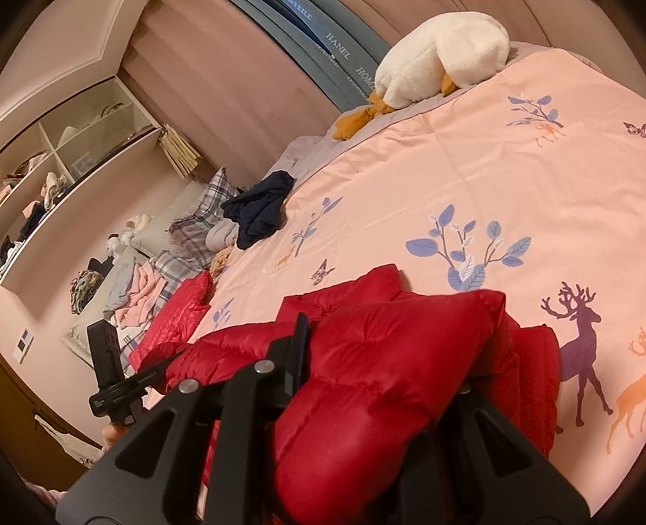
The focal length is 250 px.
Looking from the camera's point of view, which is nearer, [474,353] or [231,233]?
[474,353]

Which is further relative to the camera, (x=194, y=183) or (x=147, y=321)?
(x=194, y=183)

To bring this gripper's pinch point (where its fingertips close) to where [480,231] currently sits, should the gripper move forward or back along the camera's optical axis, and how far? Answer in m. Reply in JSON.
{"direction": "forward", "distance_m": 0.114}

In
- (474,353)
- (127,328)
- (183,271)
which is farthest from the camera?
(183,271)

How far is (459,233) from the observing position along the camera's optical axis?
0.267 metres

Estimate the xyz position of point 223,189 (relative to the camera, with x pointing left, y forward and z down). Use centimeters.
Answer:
(62.2, 141.5, -41.6)

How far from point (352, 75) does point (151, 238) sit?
1.521 meters

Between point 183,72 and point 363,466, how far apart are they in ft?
6.531

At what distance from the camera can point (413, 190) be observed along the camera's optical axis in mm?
409

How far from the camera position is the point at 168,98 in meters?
1.318

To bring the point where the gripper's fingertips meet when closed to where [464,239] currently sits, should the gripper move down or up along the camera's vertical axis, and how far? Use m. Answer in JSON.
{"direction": "up", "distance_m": 0.056}

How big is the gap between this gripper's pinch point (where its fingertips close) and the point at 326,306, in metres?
0.187

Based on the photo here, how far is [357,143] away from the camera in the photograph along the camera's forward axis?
2.049 ft

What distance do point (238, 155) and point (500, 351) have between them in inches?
72.71

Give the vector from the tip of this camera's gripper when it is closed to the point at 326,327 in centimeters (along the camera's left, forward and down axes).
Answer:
(0.0, -3.6, -0.9)

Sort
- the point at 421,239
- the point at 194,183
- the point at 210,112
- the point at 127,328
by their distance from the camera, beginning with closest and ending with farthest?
1. the point at 421,239
2. the point at 127,328
3. the point at 210,112
4. the point at 194,183

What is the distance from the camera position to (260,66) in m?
1.102

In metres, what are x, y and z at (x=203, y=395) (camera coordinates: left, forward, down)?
(0.040, 0.067, 0.047)

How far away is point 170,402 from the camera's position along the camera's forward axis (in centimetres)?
5.7

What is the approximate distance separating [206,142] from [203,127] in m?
0.129

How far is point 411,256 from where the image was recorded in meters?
0.305

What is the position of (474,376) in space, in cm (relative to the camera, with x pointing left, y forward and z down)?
(-5.7, 7.3, 4.6)

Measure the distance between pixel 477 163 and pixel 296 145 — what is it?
1270mm

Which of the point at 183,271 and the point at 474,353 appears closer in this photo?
the point at 474,353

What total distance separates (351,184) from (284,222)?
296 millimetres

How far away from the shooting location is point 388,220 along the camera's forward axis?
403 mm

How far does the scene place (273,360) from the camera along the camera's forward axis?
0.083 meters
